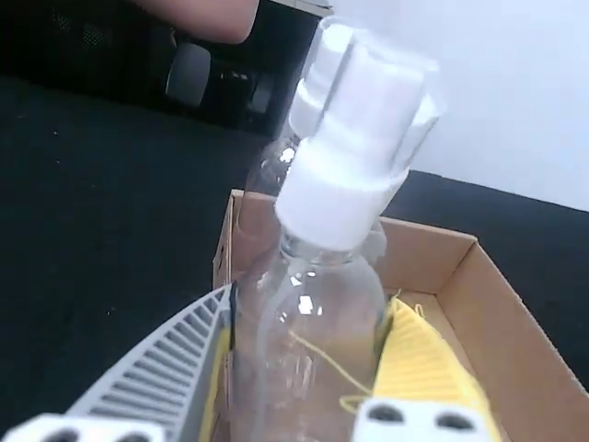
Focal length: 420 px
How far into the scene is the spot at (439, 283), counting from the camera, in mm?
Roughly 291mm.

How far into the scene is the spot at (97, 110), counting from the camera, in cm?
Roughly 36cm.

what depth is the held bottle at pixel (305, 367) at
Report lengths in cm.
Roughly 10cm.

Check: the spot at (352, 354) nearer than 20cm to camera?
Yes.

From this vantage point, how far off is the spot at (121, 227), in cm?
Roughly 26cm.

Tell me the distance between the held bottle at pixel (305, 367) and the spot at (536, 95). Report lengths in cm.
Roughly 86cm.

